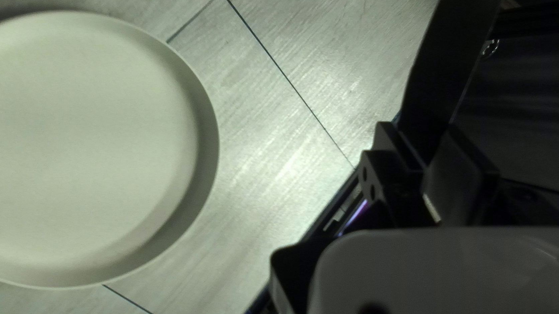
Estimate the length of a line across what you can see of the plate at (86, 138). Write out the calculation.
Real span ≈ 25.2 cm
Opposite edges: (84, 12), (84, 286)
Span in the image = 286 - 12 = 274 px
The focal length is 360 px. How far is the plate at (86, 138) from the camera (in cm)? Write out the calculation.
Distance from the camera = focal length * real span / span in the image = 360 * 25.2 / 274 = 33.1 cm
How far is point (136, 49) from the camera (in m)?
0.353
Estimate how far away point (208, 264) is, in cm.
43.5
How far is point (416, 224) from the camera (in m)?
0.101
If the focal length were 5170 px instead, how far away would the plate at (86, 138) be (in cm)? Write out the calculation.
Distance from the camera = focal length * real span / span in the image = 5170 * 25.2 / 274 = 475.5 cm
